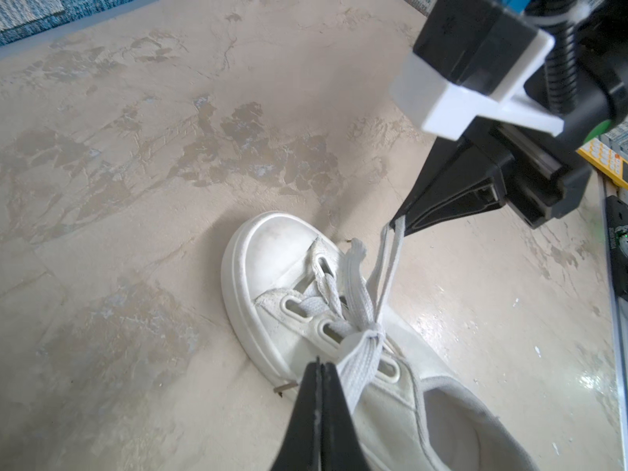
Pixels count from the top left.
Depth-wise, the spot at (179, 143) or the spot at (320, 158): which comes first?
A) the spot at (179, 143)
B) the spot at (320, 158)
A

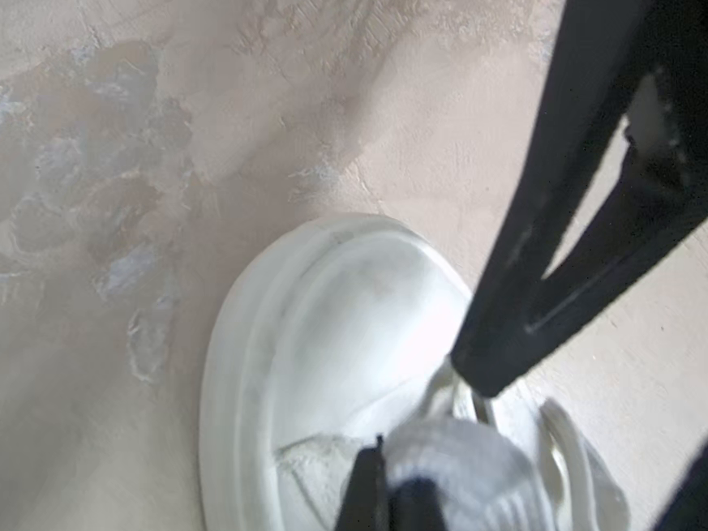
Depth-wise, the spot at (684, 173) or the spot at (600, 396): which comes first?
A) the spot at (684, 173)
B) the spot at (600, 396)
A

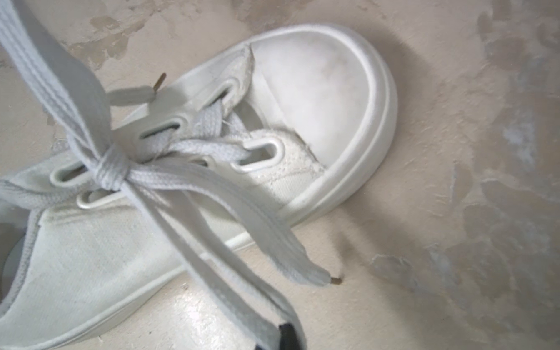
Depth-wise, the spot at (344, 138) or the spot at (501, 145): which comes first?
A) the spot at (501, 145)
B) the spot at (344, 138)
B

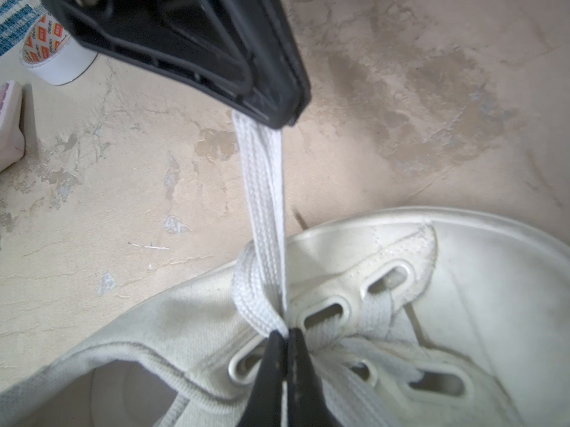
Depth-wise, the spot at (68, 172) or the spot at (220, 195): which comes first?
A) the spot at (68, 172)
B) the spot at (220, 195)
B

